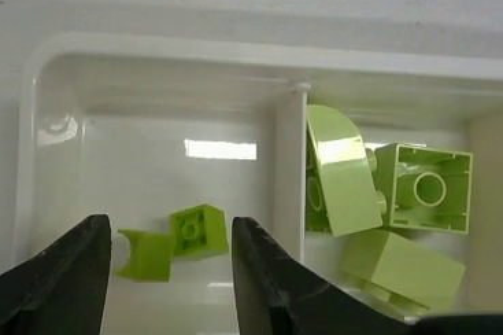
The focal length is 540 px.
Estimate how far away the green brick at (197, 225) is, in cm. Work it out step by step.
Real size: about 1.8 cm
Edges: (196, 207), (201, 257)
Apparent size = sqrt((201 - 196)^2 + (257 - 207)^2) = 50 px
Distance from the camera = focal length * real size / apparent size = 540 * 1.8 / 50 = 19.4 cm
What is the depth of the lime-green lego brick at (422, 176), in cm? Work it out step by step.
Real size: about 3.0 cm
Edges: (419, 228), (425, 148)
Apparent size = sqrt((425 - 419)^2 + (228 - 148)^2) = 80 px
Distance from the camera = focal length * real size / apparent size = 540 * 3.0 / 80 = 20.2 cm
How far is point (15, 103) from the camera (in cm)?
21.5
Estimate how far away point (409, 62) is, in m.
0.167
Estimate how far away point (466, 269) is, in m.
0.223
